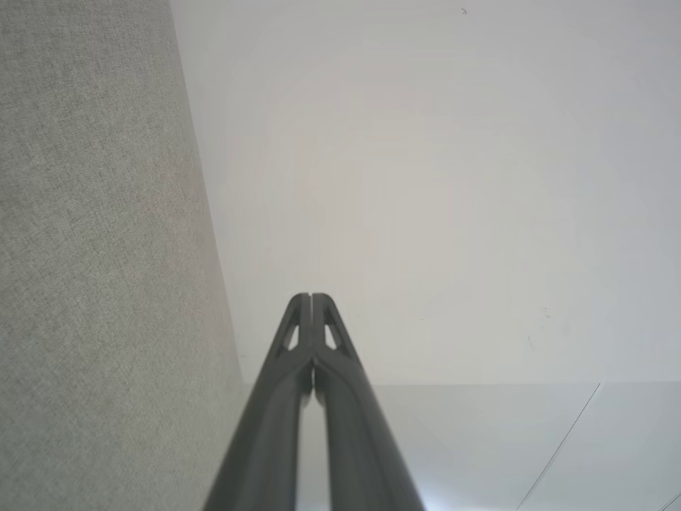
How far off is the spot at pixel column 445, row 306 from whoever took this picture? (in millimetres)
722 mm from the camera.
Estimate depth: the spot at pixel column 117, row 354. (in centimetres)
21.1 cm or so.
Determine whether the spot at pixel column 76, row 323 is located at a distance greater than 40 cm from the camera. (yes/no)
no
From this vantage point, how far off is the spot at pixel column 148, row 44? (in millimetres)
254 mm.
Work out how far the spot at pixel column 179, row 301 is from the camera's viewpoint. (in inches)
Roughly 11.9 in from the viewpoint.
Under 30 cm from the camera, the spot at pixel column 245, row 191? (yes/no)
no
